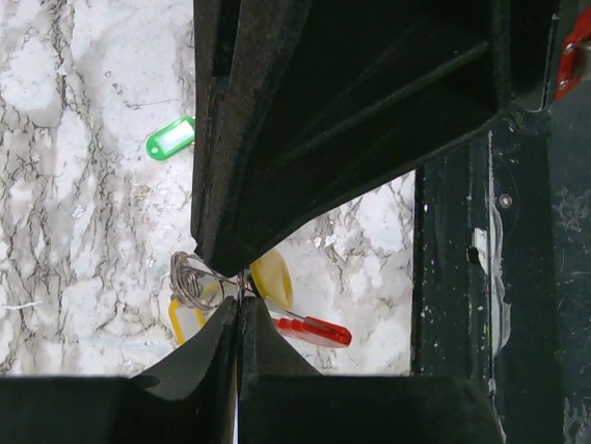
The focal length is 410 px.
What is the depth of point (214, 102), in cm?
8.4
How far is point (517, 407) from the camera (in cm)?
32.7
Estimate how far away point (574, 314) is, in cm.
34.9
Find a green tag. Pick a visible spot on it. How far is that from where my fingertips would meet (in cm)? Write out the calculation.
Where the fingertips would meet: at (242, 305), depth ≈ 14.9 cm
Green tag: at (167, 140), depth ≈ 33.0 cm
Forward = object depth - fingertip depth = 33.0 - 14.9 = 18.1 cm
Right of the fingertips ≈ -7.0 cm
Down from the fingertips ≈ -11.1 cm
Distance = √(forward² + right² + down²) = √(18.1² + (-7.0)² + (-11.1)²) = 22.4 cm
